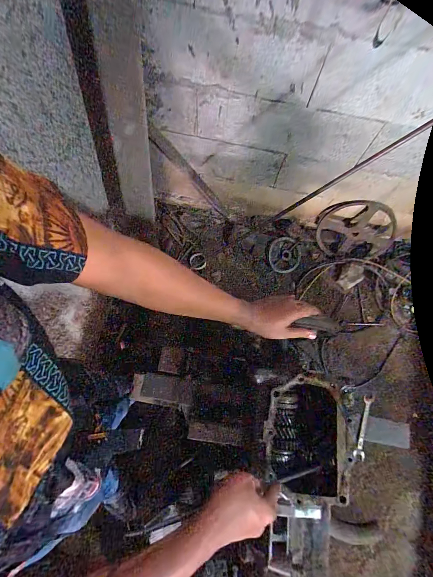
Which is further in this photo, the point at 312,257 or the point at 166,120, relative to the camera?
the point at 312,257

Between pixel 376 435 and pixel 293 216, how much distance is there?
1.082m

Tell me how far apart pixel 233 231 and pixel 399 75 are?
2.682 ft

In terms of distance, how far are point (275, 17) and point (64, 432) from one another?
87.6 cm

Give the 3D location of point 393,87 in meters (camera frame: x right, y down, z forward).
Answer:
(0.472, -0.534, 0.758)

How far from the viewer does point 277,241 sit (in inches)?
54.55

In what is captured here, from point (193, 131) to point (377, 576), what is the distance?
1.857 metres

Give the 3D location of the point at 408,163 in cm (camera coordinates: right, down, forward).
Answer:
(67.7, -43.9, 100.4)

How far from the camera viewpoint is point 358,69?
715mm

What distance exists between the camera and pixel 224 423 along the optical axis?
24.84 inches

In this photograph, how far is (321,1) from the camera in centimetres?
61.3

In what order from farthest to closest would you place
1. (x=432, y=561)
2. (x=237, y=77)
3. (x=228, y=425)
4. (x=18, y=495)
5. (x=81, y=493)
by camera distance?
(x=432, y=561) → (x=237, y=77) → (x=228, y=425) → (x=81, y=493) → (x=18, y=495)

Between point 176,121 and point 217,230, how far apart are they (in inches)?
20.83

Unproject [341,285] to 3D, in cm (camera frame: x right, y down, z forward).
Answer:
(58.7, -1.6, 134.2)

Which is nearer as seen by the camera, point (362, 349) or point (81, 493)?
point (81, 493)

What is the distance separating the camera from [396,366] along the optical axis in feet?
4.377

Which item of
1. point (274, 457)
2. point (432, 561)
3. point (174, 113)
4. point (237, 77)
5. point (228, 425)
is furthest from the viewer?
point (432, 561)

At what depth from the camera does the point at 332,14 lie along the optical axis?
0.634 meters

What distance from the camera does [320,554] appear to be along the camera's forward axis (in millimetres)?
1132

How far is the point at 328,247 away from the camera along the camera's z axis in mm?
1459

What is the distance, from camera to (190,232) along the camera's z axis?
1.413m

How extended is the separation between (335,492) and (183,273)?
0.434m

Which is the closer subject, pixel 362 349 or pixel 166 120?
pixel 166 120
